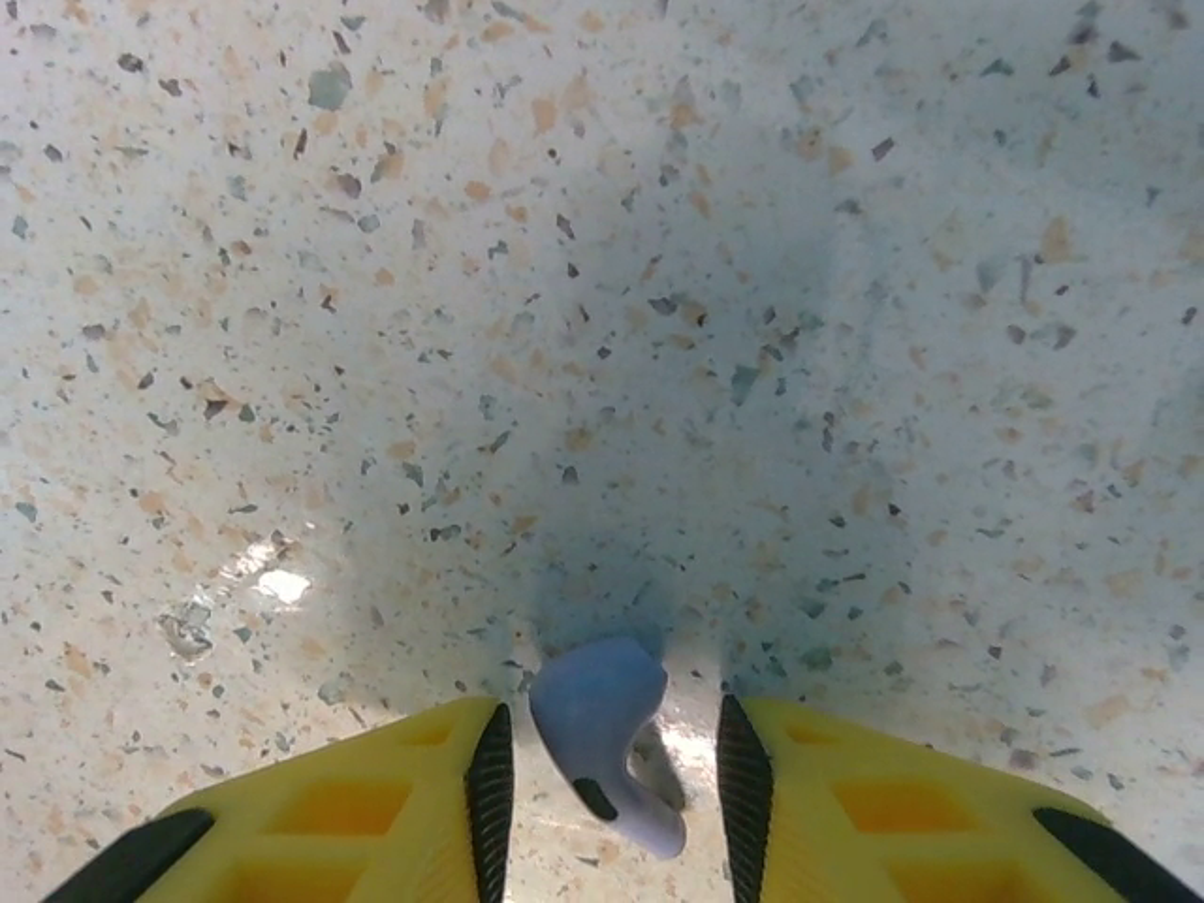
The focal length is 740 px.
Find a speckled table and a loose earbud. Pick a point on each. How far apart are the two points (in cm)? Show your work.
Speckled table: at (753, 283), depth ≈ 7.9 cm
Loose earbud: at (593, 715), depth ≈ 8.5 cm
Offset across the image ≈ 5.1 cm
Depth offset = 8.5 - 7.9 = 0.6 cm
Total distance = √(offset across the image² + depth offset²) = √(5.1² + 0.6²) = 5.1 cm
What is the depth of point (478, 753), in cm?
7.6
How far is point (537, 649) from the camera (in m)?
0.09
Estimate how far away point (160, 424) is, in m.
0.09
